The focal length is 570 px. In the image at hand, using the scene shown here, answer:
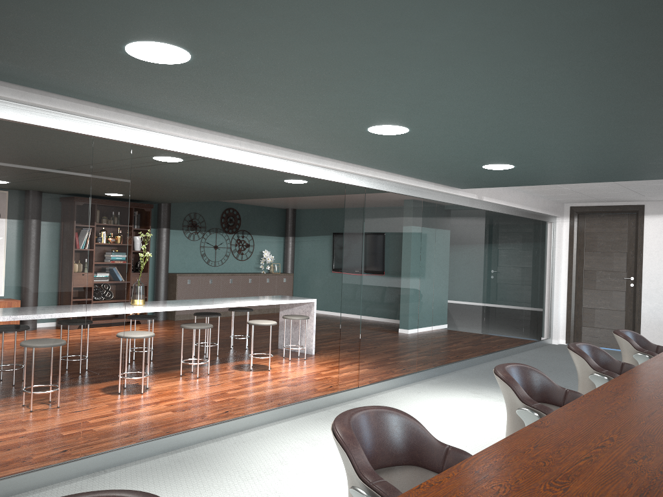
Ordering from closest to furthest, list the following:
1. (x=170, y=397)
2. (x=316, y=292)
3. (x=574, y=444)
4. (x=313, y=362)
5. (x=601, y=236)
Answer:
(x=574, y=444) → (x=170, y=397) → (x=313, y=362) → (x=601, y=236) → (x=316, y=292)

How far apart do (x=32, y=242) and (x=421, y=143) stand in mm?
2419

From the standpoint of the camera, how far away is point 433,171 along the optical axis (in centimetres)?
504

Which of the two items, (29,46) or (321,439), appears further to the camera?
(321,439)

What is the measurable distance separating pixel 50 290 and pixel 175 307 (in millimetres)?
2614

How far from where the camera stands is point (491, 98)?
106 inches

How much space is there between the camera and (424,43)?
2031 mm

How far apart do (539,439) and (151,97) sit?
92.6 inches

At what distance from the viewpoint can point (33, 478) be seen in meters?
2.96

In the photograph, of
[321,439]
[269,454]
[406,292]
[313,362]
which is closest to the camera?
[269,454]

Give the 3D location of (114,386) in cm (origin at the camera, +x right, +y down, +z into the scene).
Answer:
(-126, 80, 333)

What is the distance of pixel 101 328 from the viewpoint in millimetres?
3256

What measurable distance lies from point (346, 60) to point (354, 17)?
41cm

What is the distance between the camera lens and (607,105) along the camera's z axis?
2740mm

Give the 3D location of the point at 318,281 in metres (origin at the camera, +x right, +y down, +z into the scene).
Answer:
(-0.27, 0.71, 12.19)

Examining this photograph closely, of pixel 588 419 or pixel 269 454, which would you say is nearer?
pixel 588 419

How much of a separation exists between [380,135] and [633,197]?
5612 millimetres

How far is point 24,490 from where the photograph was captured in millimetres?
2930

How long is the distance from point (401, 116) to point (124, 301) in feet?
6.27

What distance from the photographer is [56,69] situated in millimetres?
2499

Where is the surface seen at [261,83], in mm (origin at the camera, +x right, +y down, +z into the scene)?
(-315, -746, 2600)

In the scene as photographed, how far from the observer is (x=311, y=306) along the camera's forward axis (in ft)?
23.7

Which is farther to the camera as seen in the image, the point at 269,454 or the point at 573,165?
the point at 573,165
